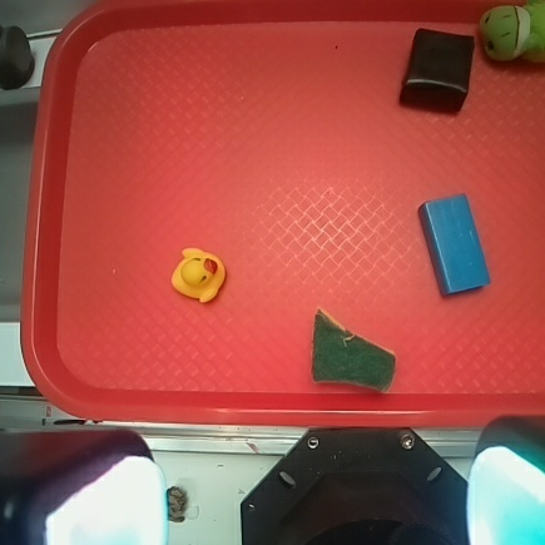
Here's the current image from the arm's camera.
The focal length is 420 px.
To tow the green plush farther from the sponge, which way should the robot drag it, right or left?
right
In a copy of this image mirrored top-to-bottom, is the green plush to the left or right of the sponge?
right
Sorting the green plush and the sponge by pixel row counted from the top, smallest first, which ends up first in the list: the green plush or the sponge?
the green plush
